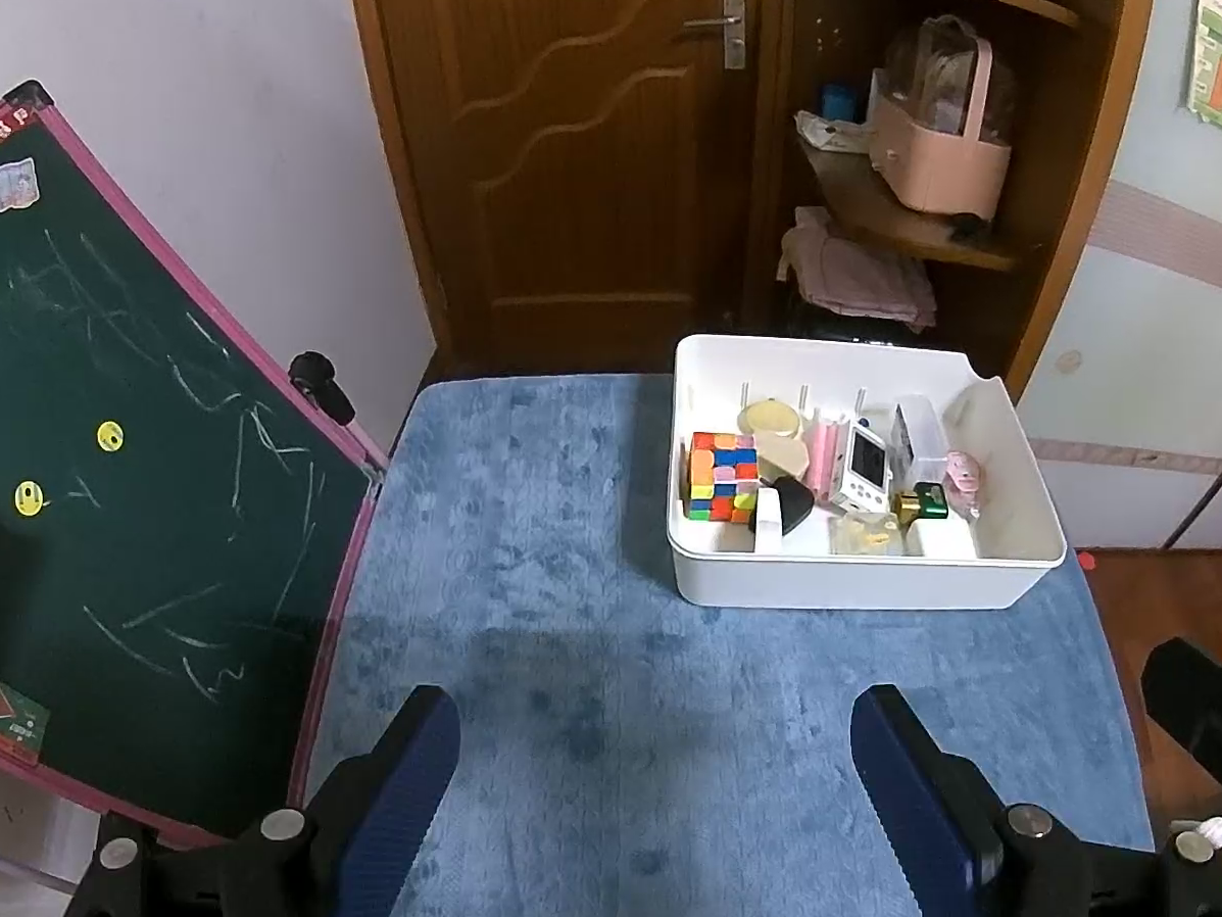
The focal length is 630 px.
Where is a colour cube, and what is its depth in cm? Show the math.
Pixel: (724, 476)
Endpoints: (722, 520), (724, 433)
Span in the image = √((724 - 722)² + (520 - 433)²) = 87 px
Actual span ≈ 7.0 cm
Distance = focal length · actual span / span in the image = 630 · 7.0 / 87 = 50.7 cm
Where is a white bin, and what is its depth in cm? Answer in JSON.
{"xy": [1018, 540], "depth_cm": 45.7}
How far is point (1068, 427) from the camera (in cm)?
94.1
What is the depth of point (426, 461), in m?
0.571
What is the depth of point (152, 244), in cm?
42.3
